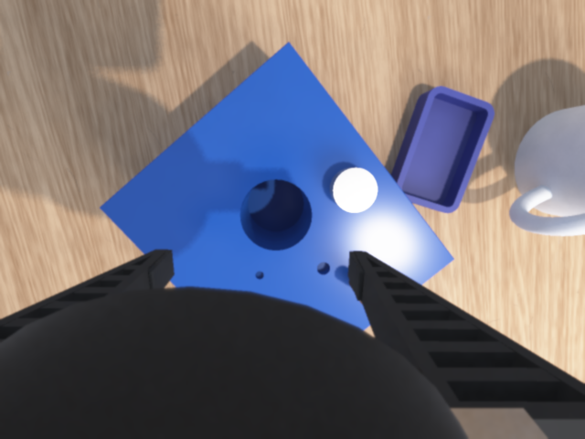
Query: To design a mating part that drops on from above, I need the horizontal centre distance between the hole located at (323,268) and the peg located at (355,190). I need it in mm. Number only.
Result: 46
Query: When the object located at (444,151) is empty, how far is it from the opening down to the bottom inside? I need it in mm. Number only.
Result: 12
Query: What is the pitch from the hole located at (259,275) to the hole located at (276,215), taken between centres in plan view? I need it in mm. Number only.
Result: 34
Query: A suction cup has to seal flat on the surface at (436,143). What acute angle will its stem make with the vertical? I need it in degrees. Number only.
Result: 0
